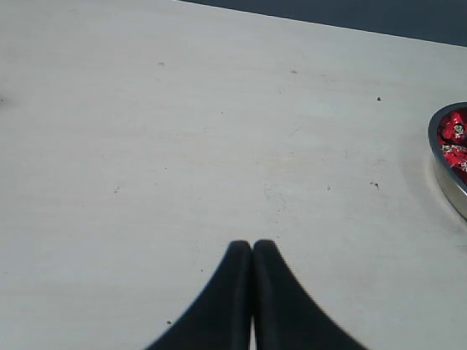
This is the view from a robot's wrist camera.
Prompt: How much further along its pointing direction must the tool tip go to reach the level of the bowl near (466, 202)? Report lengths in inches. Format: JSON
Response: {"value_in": 9.3}

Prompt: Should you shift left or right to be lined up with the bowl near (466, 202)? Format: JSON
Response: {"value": "right"}

